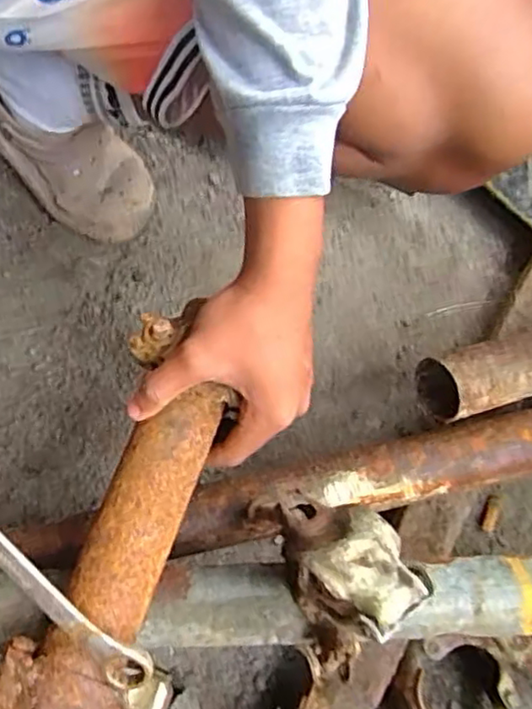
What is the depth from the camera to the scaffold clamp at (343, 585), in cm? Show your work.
Edges: (293, 496), (350, 663)
Physical size parallel to the image plane ≈ 10.6 cm
Apparent size = √((350 - 293)² + (663 - 496)²) = 176 px
Focal length ≈ 630 px
Distance from the camera = focal length · physical size / apparent size = 630 · 10.6 / 176 = 37.9 cm
